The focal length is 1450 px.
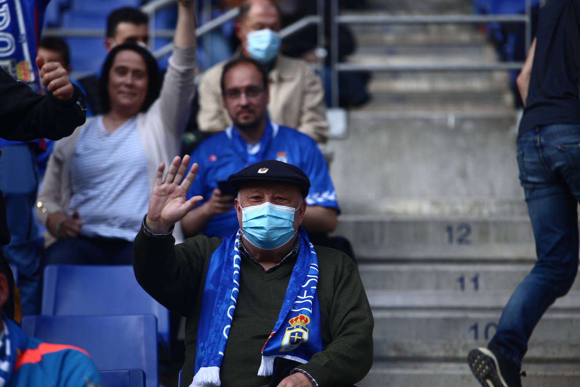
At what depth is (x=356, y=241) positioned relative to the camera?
861 centimetres

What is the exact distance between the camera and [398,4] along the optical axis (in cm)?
1501

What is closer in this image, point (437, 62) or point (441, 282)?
point (441, 282)

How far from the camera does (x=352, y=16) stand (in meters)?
11.1

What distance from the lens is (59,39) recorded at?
29.7ft

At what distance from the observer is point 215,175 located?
23.1 ft

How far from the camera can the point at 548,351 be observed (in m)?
6.54

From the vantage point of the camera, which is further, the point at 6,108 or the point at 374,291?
the point at 374,291

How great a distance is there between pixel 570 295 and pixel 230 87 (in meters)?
2.03

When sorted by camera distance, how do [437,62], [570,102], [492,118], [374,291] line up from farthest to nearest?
1. [437,62]
2. [492,118]
3. [374,291]
4. [570,102]

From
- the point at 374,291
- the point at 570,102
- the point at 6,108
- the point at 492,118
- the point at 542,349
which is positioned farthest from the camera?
the point at 492,118

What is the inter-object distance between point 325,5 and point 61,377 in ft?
27.2

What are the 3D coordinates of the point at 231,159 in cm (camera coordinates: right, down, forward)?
(-29, -16, 710)

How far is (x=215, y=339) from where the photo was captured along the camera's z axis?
475 centimetres

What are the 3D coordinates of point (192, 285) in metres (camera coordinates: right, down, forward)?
(-0.34, 0.32, 5.00)

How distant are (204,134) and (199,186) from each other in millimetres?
1207

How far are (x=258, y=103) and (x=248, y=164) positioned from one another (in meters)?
0.31

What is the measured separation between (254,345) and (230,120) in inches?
151

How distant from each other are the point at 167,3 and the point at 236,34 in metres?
1.58

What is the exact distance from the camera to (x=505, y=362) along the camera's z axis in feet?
18.2

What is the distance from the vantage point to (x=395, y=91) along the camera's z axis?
12562mm

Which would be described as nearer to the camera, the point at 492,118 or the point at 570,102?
the point at 570,102

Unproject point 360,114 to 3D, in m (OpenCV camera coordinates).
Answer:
(0.53, -0.60, 10.91)
